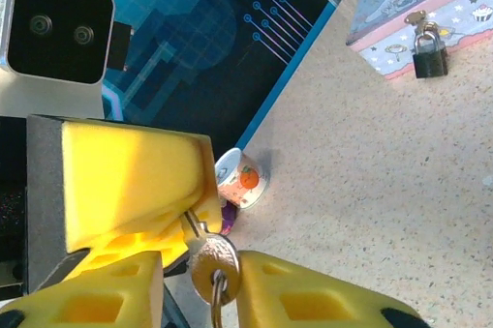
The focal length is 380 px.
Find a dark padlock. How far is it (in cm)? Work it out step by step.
Position in the image: (431, 60)
Opposite edges: (427, 30), (431, 76)
Span in the image = sqrt((431 - 427)^2 + (76 - 30)^2) = 46 px
Physical span ≈ 5.1 cm
Distance = focal length * physical span / span in the image = 380 * 5.1 / 46 = 42.1 cm
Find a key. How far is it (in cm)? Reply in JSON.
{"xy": [214, 255], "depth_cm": 9.1}
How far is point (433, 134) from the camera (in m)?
0.375
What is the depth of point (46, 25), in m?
0.153
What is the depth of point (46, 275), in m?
0.105
